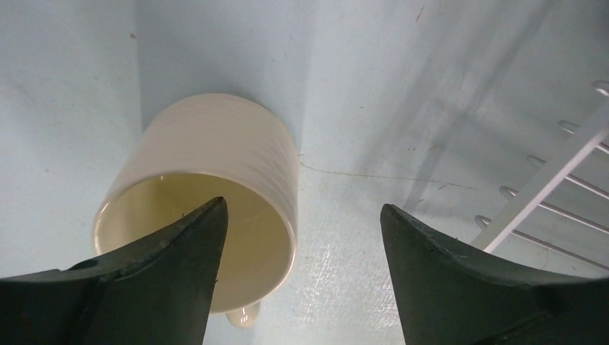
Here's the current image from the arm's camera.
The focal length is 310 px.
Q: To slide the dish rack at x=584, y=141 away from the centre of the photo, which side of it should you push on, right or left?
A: left
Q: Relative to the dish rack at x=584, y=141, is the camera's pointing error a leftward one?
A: yes
